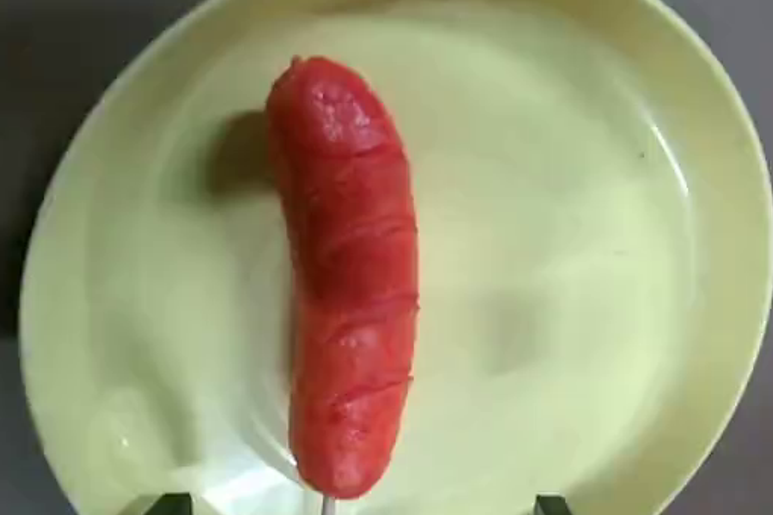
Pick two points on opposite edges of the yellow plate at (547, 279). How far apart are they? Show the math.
True size: about 17.9 cm
Opposite edges: (21, 294), (770, 294)
Size in the image = 770 - 21 = 749 px
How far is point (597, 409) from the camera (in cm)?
18.0
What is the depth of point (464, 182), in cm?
14.5
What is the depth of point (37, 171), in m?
0.12
